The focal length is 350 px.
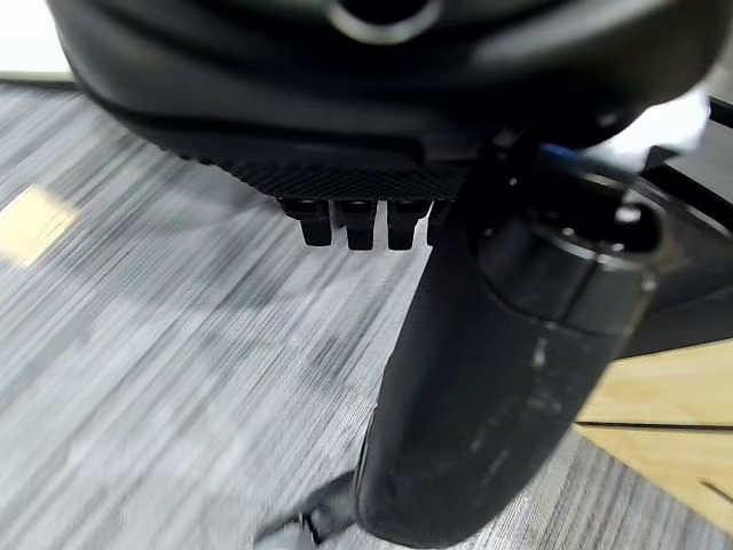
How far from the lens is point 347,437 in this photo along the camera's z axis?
0.560 m

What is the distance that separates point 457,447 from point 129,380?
65.2 centimetres

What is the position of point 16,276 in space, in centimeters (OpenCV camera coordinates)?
(-63.6, -2.5, 58.9)

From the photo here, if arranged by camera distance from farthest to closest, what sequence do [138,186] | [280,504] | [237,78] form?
[138,186] > [280,504] > [237,78]

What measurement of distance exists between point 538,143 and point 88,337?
28.85 inches

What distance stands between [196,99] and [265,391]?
22.87 inches

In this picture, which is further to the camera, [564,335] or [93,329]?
[93,329]

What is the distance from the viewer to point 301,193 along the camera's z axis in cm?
8.6

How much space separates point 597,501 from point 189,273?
0.814 m

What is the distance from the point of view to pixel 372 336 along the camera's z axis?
0.626 m

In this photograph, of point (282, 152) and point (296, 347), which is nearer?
point (282, 152)

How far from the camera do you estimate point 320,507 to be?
0.521 meters

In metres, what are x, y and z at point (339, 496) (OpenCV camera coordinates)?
(-0.068, 0.313, 0.528)

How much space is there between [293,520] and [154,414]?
0.886ft

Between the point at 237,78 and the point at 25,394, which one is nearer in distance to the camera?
the point at 237,78

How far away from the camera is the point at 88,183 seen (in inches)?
26.03

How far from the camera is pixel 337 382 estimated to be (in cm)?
58.9

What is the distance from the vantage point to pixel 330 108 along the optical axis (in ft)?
0.159

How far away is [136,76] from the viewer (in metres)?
0.045

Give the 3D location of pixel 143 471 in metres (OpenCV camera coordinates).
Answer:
(-0.355, 0.266, 0.511)

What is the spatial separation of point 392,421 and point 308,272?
1.964 ft

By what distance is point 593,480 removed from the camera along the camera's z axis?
601 mm

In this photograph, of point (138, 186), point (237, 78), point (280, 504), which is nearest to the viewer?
point (237, 78)
